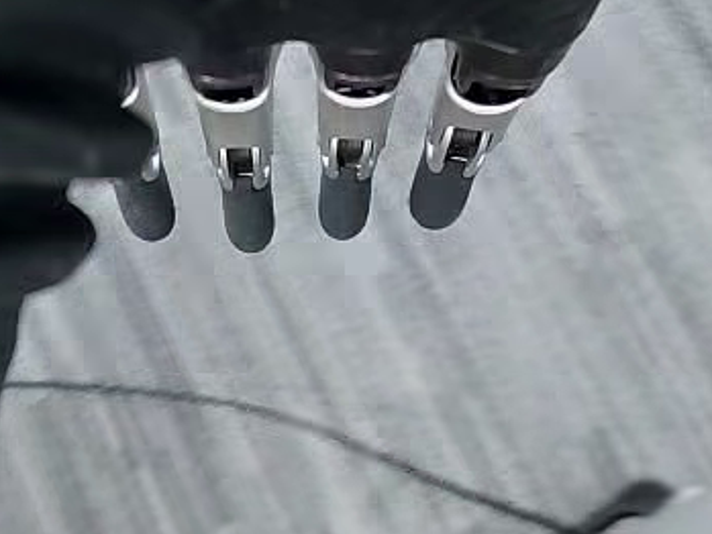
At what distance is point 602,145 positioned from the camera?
2.065ft

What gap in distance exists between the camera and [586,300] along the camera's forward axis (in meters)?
0.60

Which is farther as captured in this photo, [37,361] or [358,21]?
[37,361]

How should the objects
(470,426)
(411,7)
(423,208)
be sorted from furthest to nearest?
(470,426), (423,208), (411,7)

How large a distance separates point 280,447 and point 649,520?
29.2 centimetres

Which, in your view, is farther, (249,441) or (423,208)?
(249,441)

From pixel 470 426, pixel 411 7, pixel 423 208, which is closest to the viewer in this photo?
pixel 411 7

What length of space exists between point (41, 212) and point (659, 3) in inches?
27.09

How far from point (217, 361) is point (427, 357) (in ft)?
0.64

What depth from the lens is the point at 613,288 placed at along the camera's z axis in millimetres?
604

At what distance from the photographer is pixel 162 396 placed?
0.60m

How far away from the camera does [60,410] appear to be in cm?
60.1

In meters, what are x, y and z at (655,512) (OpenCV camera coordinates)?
(0.235, 0.198, 0.550)

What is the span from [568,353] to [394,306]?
14.9cm

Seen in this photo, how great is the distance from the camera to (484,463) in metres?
0.58

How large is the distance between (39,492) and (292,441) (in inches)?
10.65

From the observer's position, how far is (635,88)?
0.64 metres

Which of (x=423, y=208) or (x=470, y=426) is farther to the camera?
(x=470, y=426)

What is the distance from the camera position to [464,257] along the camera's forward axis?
0.61 meters

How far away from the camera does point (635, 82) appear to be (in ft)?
2.10

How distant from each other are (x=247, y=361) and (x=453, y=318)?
191mm

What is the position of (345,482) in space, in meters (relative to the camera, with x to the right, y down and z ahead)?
(-0.007, 0.196, 0.578)

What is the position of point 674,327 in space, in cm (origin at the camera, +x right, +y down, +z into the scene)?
(25.5, 5.4, 59.6)
